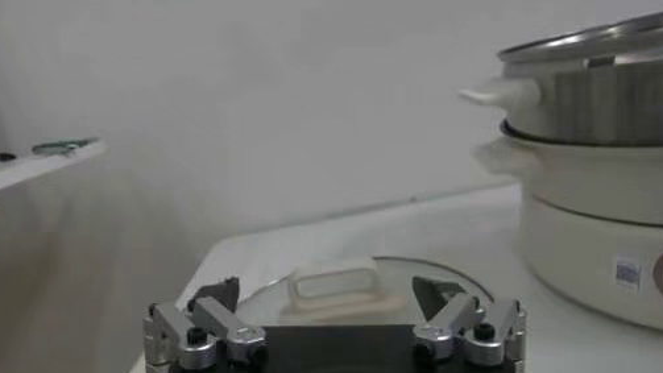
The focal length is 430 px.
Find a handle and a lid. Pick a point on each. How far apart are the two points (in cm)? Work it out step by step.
Handle: at (513, 94), depth ~ 35.3 cm
Lid: at (653, 37), depth ~ 26.6 cm
Gap across the image ~ 4.8 cm
Depth gap = 35.3 - 26.6 = 8.7 cm
Total distance = sqrt(gap across the image**2 + depth gap**2) = sqrt(4.8**2 + 8.7**2) = 9.9 cm
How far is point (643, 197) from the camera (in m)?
0.297
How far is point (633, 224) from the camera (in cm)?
30.9
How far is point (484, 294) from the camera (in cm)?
42.4
